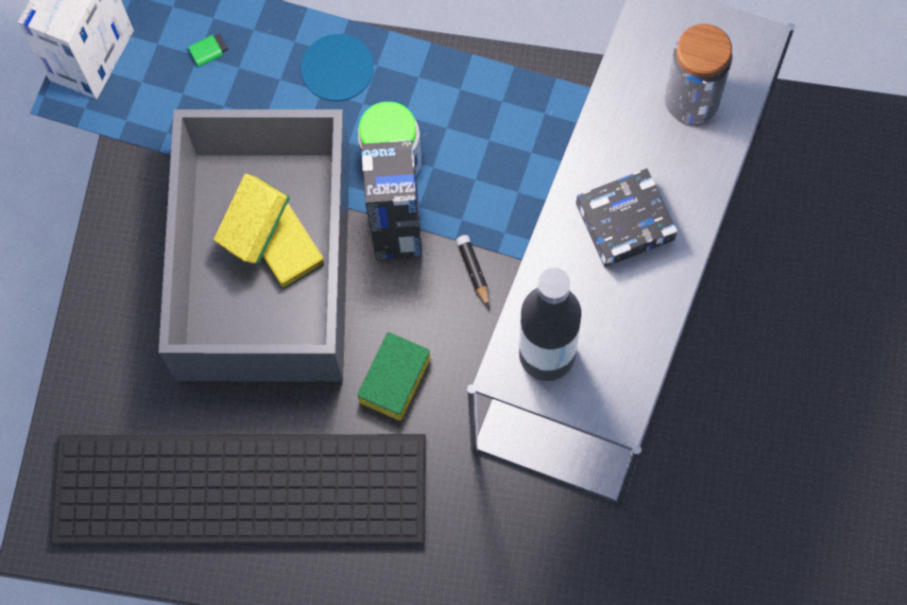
Does the camera see the point at x=99, y=106 at a greater distance than the bottle at x=549, y=327? Yes or no?
Answer:
Yes.
Does the camera see the jar at x=698, y=74 at a greater distance than the point at x=871, y=197? Yes or no?
Answer:
No.
Judging from the image, how far is the point at x=558, y=440 from the bottle at x=549, y=327? In m, please. Tell me briefly.
Answer:
They're about 0.42 m apart.
Say the depth of the box at x=392, y=198. In m, please. Tell me briefly.
Answer:
Approximately 2.03 m.
Find the depth of the point at x=250, y=299. In m, please. Tell me briefly.
Answer:
It's 2.19 m away.
Can you tell how far the point at x=309, y=175 is from the camera? In m, please. Tell me briefly.
Answer:
The point at x=309, y=175 sits about 2.24 m away.
